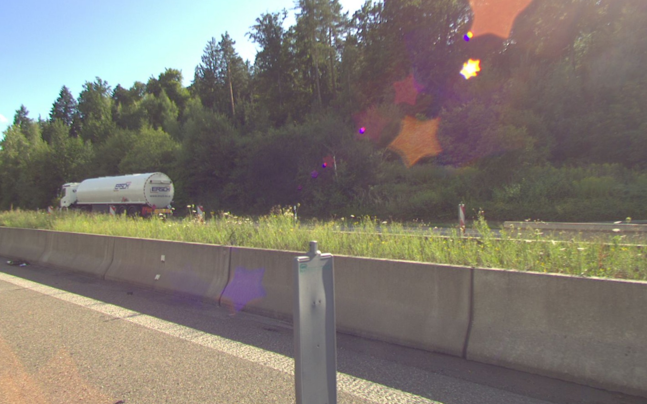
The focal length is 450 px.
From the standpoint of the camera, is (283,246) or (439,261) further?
(283,246)

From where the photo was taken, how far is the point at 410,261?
5.08m

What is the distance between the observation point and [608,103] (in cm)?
4159

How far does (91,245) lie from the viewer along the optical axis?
9242mm

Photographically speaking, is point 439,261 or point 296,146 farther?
point 296,146

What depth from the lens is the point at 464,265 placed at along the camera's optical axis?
180 inches

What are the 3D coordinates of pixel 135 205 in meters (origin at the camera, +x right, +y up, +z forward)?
(-12.37, -0.22, 28.74)

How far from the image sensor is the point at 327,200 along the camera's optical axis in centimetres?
3273

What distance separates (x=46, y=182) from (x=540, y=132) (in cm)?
6503

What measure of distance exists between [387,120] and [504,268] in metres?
45.6

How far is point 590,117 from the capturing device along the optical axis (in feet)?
127

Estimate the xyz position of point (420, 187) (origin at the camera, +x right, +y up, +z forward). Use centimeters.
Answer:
(646, 98, 3151)

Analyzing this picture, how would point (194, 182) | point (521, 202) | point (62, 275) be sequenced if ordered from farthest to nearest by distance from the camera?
point (194, 182), point (521, 202), point (62, 275)

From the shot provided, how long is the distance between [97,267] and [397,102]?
4733 centimetres

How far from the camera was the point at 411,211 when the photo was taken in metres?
28.3

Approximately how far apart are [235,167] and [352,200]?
46.0 ft

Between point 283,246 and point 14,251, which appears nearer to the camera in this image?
point 283,246

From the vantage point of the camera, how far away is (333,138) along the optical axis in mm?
34755

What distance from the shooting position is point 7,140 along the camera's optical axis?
7346cm

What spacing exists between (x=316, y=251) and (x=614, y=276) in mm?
3264

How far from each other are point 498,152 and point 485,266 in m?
24.3

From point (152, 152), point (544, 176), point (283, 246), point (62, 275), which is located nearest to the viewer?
point (283, 246)

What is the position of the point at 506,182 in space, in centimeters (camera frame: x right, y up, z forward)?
(1077, 113, 2825)
